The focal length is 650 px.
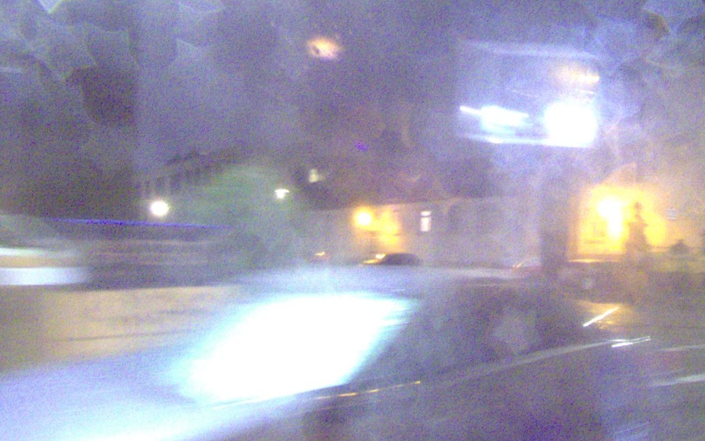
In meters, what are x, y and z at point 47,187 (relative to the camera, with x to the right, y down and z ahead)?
(-17.98, -1.80, 41.29)

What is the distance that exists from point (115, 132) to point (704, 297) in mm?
35597

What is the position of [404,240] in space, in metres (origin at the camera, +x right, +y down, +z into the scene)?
(4.26, 1.53, 51.68)

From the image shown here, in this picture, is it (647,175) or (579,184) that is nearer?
(647,175)

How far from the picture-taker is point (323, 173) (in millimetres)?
68721

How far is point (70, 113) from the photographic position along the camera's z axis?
4209 cm

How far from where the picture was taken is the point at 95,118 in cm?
4281

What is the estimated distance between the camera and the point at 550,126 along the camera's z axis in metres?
6.46

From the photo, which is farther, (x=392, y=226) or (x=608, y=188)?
(x=392, y=226)

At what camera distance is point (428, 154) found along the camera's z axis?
175 ft

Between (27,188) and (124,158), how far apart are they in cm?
575

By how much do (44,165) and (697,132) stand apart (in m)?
37.0

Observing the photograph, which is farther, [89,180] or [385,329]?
[89,180]

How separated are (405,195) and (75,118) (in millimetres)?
23318

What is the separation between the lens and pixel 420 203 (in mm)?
50230

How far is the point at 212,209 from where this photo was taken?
10.4 metres

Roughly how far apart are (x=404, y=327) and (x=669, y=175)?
111 feet

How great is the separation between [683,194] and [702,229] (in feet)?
6.81

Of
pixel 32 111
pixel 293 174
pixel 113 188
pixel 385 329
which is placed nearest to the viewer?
pixel 385 329

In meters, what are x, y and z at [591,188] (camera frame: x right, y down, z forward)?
(14.05, -1.84, 36.89)

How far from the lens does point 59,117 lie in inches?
1643

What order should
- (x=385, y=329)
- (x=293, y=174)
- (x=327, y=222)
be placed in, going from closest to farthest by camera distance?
(x=385, y=329) → (x=327, y=222) → (x=293, y=174)

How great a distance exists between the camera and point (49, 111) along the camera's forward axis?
41.5 meters
